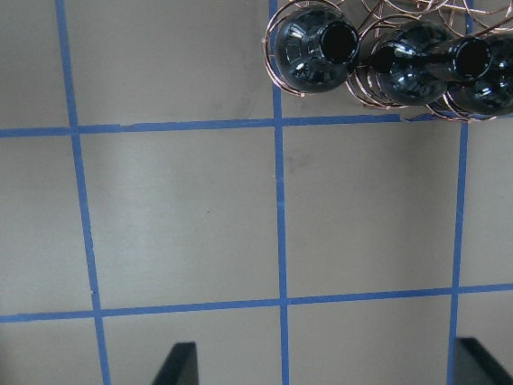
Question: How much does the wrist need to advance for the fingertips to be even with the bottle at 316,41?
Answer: Approximately 0.134 m

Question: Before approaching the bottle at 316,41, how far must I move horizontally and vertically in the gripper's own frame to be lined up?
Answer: Right 0.005 m, up 0.145 m

